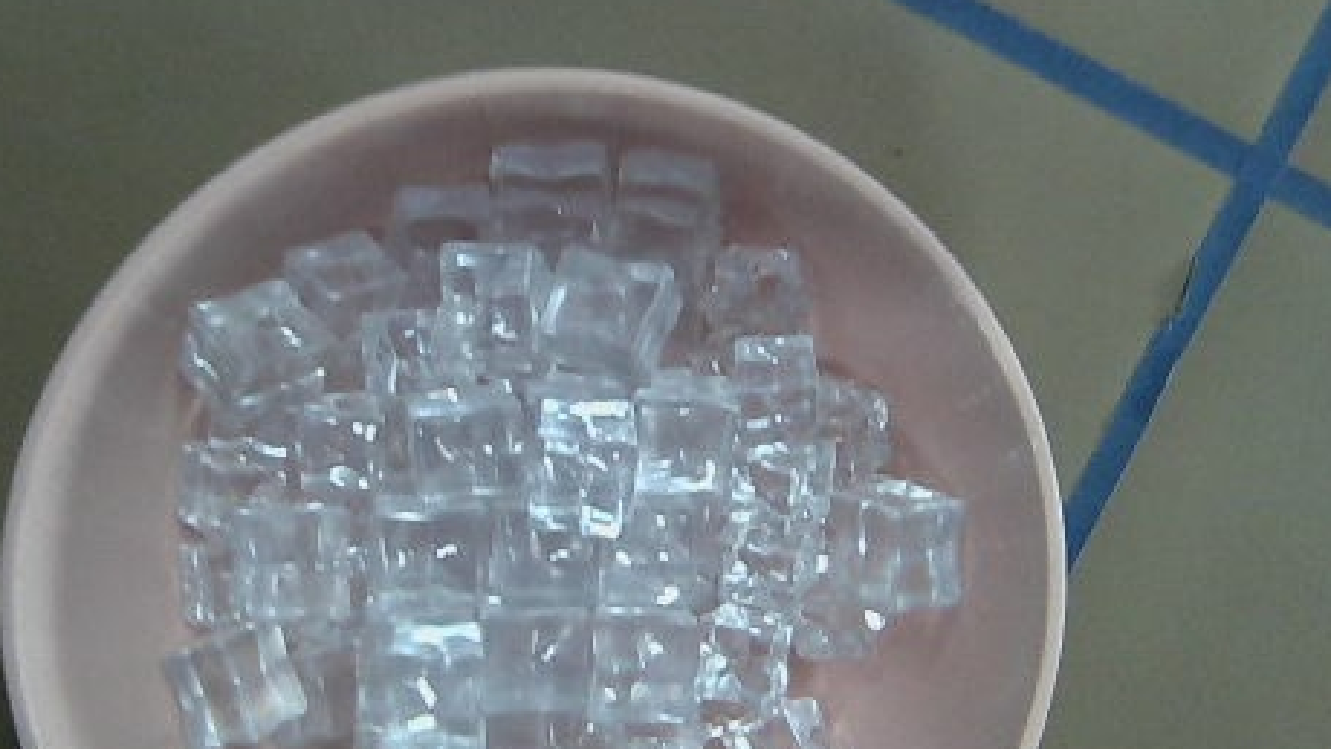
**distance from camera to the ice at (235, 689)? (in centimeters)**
31.7

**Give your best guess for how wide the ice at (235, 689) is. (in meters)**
0.027

